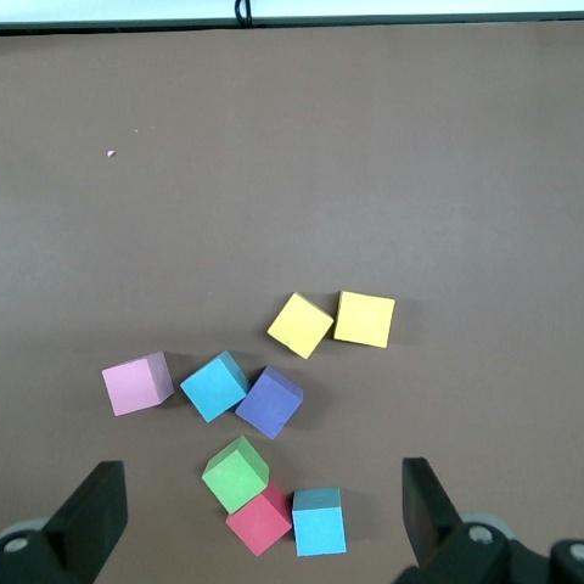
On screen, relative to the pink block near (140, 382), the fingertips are lower.
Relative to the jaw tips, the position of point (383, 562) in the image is lower.
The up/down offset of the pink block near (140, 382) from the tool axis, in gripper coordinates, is 0.096 m down.
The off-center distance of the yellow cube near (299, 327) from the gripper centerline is 0.019 m to the right.
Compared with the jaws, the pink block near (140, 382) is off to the left.
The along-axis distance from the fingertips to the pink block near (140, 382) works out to 0.403 m.
